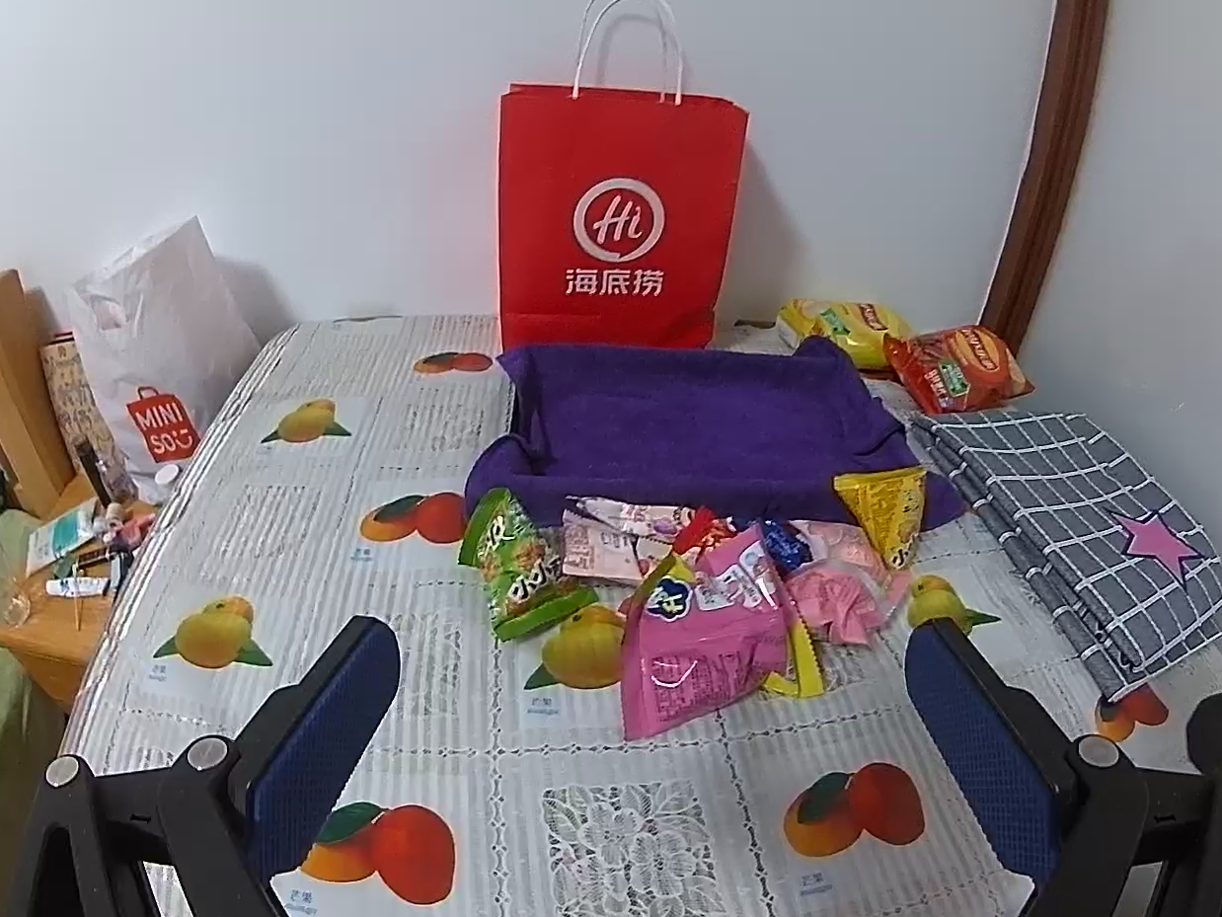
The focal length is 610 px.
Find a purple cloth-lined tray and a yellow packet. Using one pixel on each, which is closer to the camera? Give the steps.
Purple cloth-lined tray: at (738, 433), depth ≈ 53.9 cm
Yellow packet: at (859, 327), depth ≈ 67.1 cm
Comparison: 53.9 < 67.1
Closer: purple cloth-lined tray
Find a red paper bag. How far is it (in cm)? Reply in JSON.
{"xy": [617, 184], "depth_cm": 51.9}
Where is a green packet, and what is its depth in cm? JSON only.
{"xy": [529, 593], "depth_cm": 34.4}
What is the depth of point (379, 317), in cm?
67.3
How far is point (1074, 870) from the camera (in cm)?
4.3
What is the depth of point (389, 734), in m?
0.279
